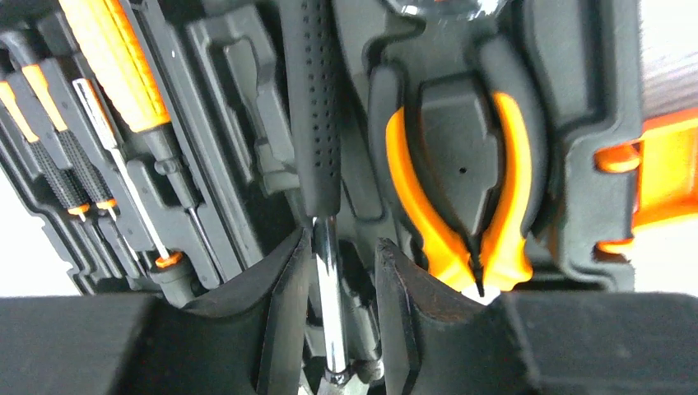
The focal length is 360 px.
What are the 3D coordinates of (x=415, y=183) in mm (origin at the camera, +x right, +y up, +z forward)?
(25, 6, 135)

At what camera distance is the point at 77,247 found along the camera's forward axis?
8.95 inches

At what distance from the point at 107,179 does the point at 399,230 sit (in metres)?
0.161

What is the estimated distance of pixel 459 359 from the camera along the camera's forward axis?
0.041 metres

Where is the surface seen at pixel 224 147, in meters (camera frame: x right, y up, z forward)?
(-0.053, 0.022, 0.152)

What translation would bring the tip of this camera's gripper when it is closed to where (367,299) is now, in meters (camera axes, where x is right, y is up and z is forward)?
(0.012, -0.030, 0.021)

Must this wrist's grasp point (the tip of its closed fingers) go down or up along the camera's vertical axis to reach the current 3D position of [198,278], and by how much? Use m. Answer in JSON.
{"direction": "down", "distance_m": 0.028}

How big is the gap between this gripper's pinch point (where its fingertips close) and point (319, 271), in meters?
0.017

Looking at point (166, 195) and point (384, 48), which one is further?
point (166, 195)

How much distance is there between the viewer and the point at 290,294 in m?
0.082

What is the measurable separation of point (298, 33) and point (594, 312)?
0.120 meters

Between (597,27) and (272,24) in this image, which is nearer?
(597,27)

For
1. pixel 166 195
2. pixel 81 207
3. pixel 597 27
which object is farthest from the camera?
pixel 81 207

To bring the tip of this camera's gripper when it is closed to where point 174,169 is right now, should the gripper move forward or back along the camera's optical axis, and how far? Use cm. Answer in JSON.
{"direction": "forward", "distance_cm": 2.1}

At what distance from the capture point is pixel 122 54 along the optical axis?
0.147m

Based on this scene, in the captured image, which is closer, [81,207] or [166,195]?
[166,195]

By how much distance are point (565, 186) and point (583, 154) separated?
11mm

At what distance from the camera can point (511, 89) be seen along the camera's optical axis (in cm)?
10.9

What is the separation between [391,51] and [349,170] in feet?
0.167

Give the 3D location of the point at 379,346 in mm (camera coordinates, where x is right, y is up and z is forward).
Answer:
(8, -40, 95)

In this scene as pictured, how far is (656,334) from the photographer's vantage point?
33 millimetres

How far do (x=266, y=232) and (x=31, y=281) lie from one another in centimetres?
30.3

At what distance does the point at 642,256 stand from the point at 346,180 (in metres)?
0.124

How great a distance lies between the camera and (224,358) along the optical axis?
49mm

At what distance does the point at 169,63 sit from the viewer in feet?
0.467

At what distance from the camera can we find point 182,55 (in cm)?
13.8

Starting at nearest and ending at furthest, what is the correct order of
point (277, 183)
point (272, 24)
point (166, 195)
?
point (272, 24), point (277, 183), point (166, 195)
